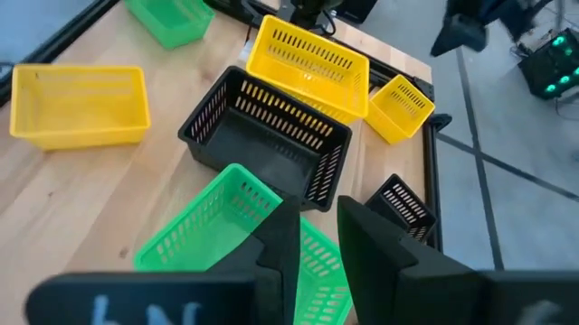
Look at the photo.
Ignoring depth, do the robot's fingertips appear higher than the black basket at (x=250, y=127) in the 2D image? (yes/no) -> No.
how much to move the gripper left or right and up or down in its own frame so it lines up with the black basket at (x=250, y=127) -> Left 5.9 centimetres and down 3.2 centimetres.
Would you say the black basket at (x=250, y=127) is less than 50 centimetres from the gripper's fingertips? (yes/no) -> Yes.
